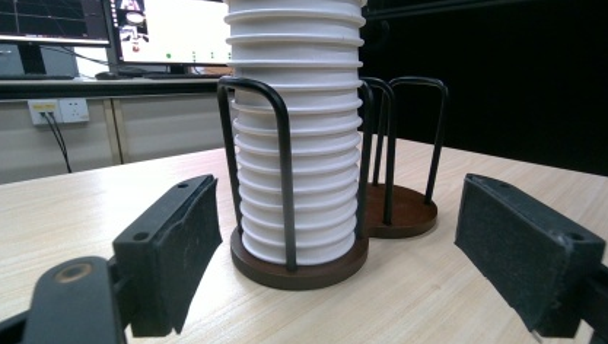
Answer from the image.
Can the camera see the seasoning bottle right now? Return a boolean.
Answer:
false
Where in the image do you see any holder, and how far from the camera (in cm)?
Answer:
<401, 212>, 29.5 centimetres
